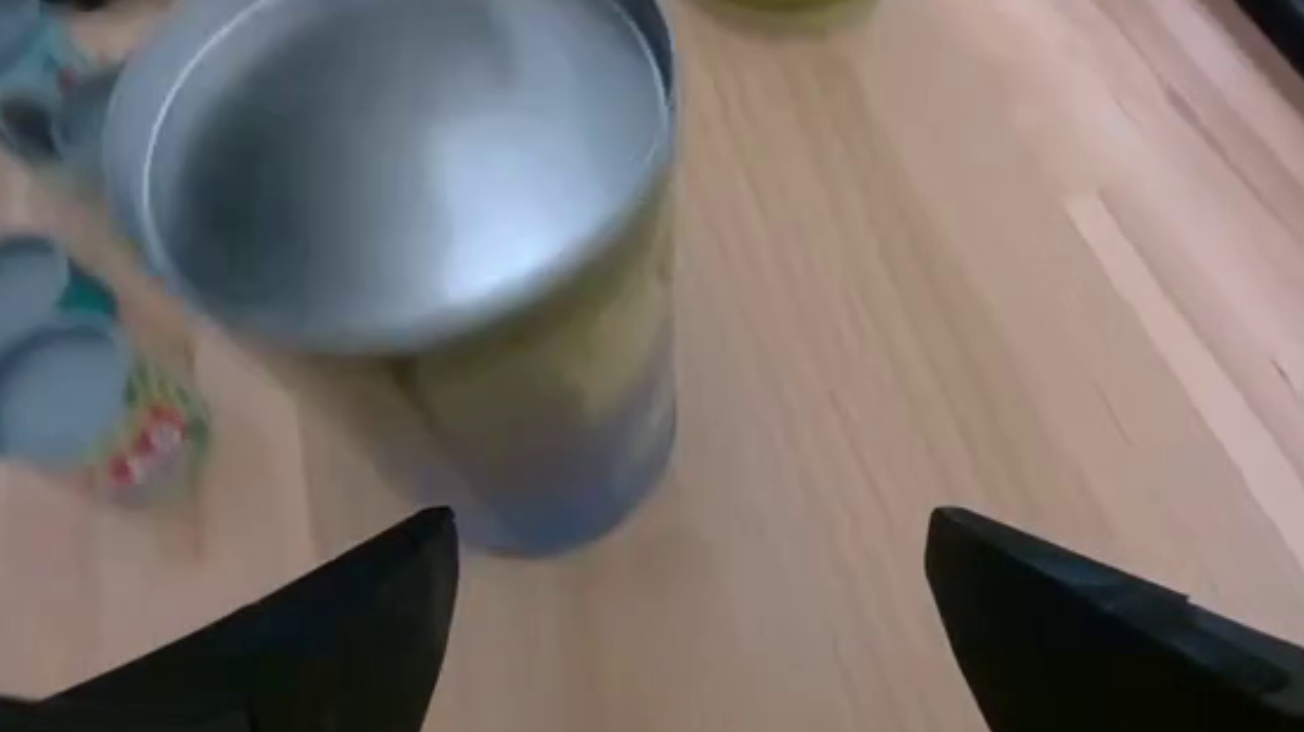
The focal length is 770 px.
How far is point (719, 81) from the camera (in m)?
0.21
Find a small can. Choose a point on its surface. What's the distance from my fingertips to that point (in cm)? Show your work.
Where the fingertips would meet: pixel (706, 536), depth ≈ 10.9 cm
Small can: pixel (83, 412), depth ≈ 29.3 cm
Ahead = object depth − fingertip depth = 29.3 − 10.9 = 18.4 cm
Right of the fingertips ≈ -22.2 cm
Down from the fingertips ≈ -1.6 cm
Distance = √(ahead² + right² + down²) = √(18.4² + (-22.2)² + (-1.6)²) = 28.9 cm
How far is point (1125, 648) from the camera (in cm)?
7.1
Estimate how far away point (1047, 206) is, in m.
0.19
